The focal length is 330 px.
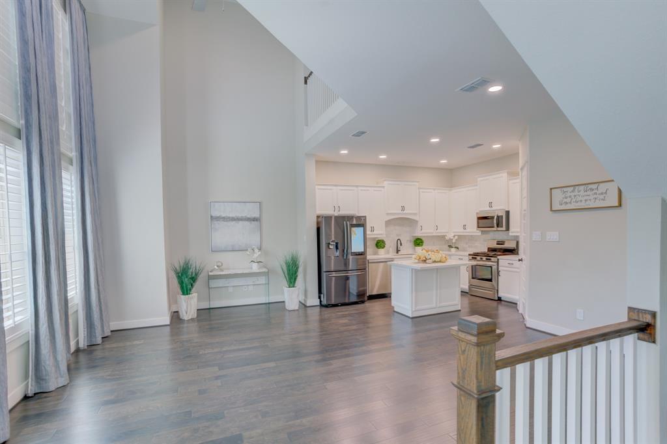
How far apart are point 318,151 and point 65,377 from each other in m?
4.54

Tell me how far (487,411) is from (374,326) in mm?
3585

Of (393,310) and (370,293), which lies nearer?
(393,310)

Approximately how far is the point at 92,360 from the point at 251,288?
9.33ft

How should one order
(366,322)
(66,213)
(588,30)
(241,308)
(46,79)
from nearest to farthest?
(588,30) < (46,79) < (66,213) < (366,322) < (241,308)

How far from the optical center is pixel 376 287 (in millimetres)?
6684

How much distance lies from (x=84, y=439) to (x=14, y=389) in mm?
1018

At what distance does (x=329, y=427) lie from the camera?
2.34m

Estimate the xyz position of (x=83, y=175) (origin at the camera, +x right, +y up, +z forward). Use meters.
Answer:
(-3.09, 0.57, 4.03)

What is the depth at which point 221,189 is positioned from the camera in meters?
6.00

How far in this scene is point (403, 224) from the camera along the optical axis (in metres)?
7.62

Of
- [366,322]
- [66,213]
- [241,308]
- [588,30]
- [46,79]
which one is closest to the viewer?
[588,30]

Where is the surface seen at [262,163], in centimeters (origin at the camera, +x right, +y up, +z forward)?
(-136, 113, 628)

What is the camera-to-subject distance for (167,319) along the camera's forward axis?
16.1ft

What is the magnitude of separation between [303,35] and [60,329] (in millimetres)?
3459

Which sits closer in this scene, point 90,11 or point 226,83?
point 90,11

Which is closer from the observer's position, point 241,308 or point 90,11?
point 90,11

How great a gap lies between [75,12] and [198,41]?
2164 millimetres

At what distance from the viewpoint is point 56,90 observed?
3.46 m

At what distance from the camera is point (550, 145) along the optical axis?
4.25 meters

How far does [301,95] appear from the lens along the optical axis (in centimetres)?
618

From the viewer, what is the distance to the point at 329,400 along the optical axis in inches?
106

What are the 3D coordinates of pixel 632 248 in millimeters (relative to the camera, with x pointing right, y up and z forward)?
(1655, -146, 1807)
